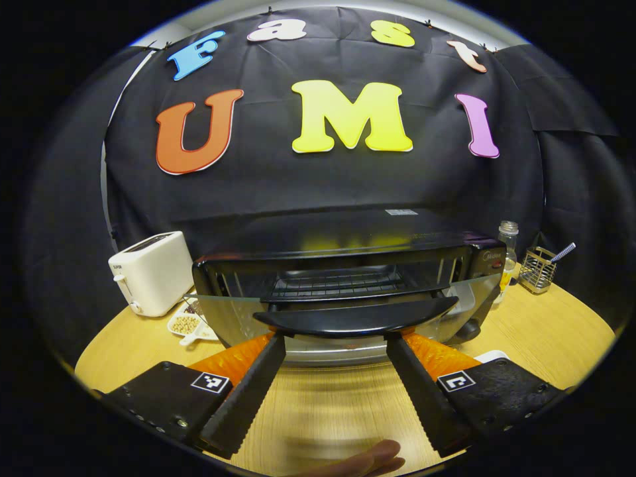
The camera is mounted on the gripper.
Based on this photo, what's the distance between the surface at 368,318 and the surface at 389,89? A rough figure will do.
=> 67cm
Which one is closer up, the surface at 313,132 or the surface at 301,250?
=> the surface at 301,250
Which one is closer to the lens, the surface at 389,89 or the surface at 369,250, in this image?
=> the surface at 369,250
Find the distance between the surface at 335,311 and the camera. A rough figure will do.
=> 11cm
